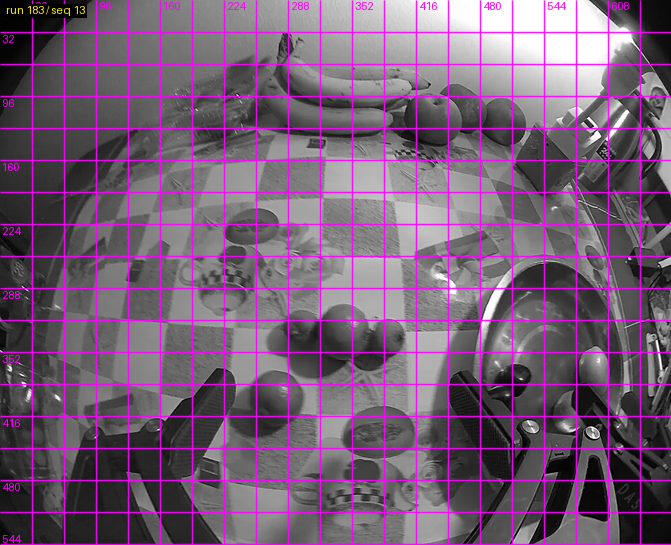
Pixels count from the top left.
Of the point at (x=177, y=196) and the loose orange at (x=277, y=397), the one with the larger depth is the point at (x=177, y=196).
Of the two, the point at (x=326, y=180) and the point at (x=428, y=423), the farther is the point at (x=326, y=180).
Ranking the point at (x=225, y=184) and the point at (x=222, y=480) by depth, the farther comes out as the point at (x=225, y=184).
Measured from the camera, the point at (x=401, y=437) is 16.3 centimeters away.
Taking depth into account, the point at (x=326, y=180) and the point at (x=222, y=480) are 28.1 centimeters apart.
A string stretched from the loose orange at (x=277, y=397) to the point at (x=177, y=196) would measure 24.3 centimeters.
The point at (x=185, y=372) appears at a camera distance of 17.3 centimeters.
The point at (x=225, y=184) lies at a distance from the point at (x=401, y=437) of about 28.7 centimeters.
